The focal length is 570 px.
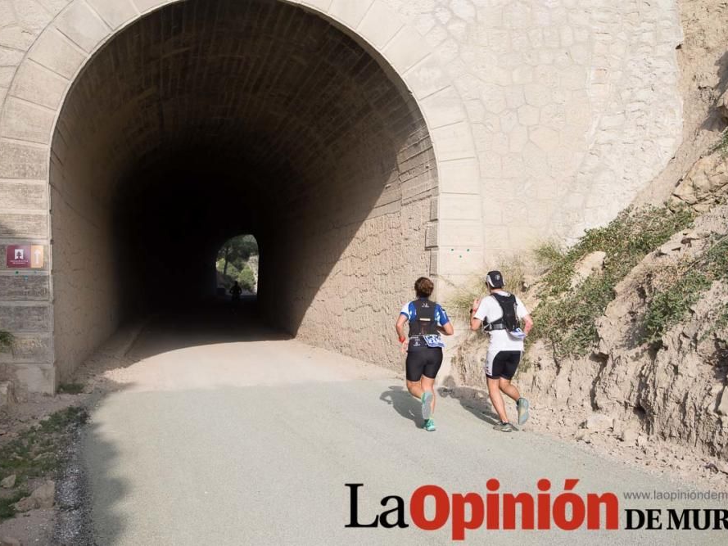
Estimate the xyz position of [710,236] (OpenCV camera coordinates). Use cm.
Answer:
(350, -36, 575)

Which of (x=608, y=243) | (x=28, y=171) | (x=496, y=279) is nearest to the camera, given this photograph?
(x=496, y=279)

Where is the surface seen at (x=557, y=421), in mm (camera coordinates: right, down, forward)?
(1888, 1455, 5572)

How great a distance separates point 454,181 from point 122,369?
18.4ft

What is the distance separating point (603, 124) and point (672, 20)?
2.07 m

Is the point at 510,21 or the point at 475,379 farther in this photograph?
the point at 510,21

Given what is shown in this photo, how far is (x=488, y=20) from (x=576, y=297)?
4.42m

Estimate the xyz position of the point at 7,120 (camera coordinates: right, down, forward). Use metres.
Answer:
(-3.89, -1.66, 6.32)

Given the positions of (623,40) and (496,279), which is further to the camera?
(623,40)

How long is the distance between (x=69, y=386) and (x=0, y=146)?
2.78 meters

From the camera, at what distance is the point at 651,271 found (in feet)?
19.6

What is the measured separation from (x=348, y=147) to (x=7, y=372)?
246 inches

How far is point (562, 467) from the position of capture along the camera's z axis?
4362mm

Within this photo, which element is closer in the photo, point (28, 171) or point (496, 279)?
point (496, 279)

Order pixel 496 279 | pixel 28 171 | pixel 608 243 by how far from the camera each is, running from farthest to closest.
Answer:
1. pixel 608 243
2. pixel 28 171
3. pixel 496 279

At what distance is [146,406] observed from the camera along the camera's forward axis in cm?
631

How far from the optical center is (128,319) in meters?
15.2

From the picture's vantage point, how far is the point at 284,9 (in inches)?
312

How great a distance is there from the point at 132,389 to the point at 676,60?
9.29 metres

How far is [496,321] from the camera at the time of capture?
17.3ft

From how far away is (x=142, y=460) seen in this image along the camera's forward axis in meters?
4.49

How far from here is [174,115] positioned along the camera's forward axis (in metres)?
11.2

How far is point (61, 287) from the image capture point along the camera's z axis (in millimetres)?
7016
